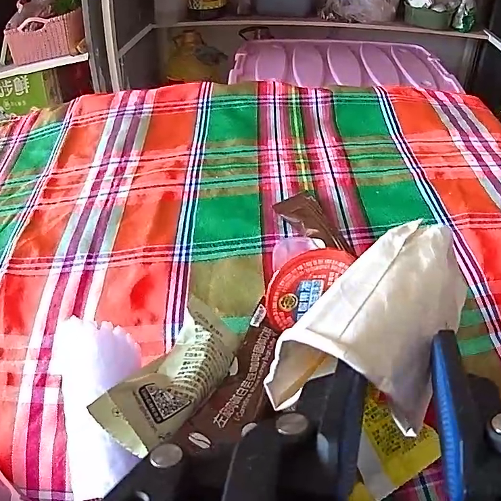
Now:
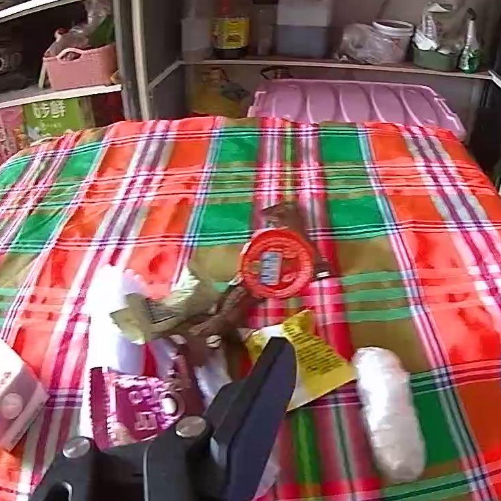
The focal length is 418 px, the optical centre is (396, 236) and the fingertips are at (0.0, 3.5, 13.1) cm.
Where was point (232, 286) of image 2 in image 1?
[256, 328]
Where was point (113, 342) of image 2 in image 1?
[101, 448]
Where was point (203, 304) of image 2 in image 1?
[220, 368]
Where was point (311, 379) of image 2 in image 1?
[390, 463]
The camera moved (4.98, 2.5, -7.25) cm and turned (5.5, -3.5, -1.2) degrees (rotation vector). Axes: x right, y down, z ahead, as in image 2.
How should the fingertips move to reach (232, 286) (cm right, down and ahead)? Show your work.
In image 1: (256, 328)
Lens distortion: large, but it mostly cancels out here
With the camera's turn undone = (256, 328) rotated by (-5.5, 3.5, 1.2) degrees = (278, 366)
Parallax in y = 366 - 286 = 80 px
Pixels from centre = 366 - 236 = 130 px
Depth = (focal length * move down - pixels from centre * move ahead) / parallax = (418 * 2.5 - 130 * (-7.25)) / 80 = (1045 - (-942.5)) / 80 = 1987.5 / 80 = 24.8 cm
Right of the camera ≈ -10.4 cm
Down from the camera ≈ 3.2 cm
From the fingertips = (right, down, depth) - fingertips = (-10.4, 3.2, 24.8) - (0.0, 3.5, 13.1) = (-10.4, -0.3, 11.7) cm
Between the fingers? no
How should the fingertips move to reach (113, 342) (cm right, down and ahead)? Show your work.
In image 1: (101, 448)
Lens distortion: too large to triangulate
Estimated depth ≈ 16.8 cm
Right of the camera ≈ -14.2 cm
Down from the camera ≈ 5.3 cm
From the fingertips = (right, down, depth) - fingertips = (-14.2, 5.3, 16.8) - (0.0, 3.5, 13.1) = (-14.2, 1.8, 3.7) cm
Between the fingers? no
